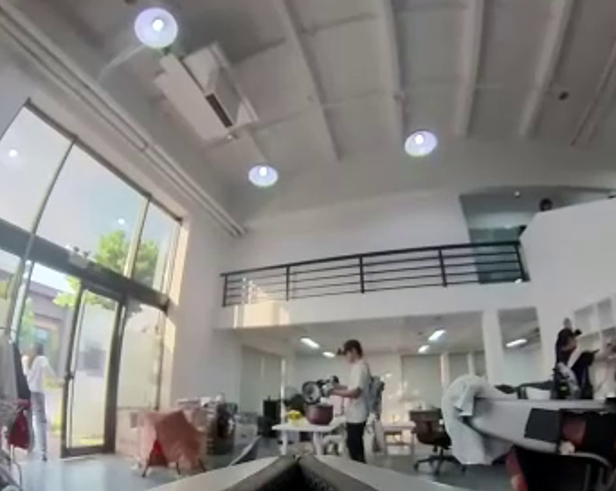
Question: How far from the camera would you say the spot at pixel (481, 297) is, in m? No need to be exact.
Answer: 4.25 m

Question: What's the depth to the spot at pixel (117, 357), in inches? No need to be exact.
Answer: 130 in

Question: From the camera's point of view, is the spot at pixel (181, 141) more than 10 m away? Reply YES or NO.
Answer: NO

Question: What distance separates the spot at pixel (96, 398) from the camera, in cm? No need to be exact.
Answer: 276 cm

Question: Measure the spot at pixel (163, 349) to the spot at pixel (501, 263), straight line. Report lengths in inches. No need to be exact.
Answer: 248 in

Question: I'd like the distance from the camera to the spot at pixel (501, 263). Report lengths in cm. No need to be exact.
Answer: 456 cm

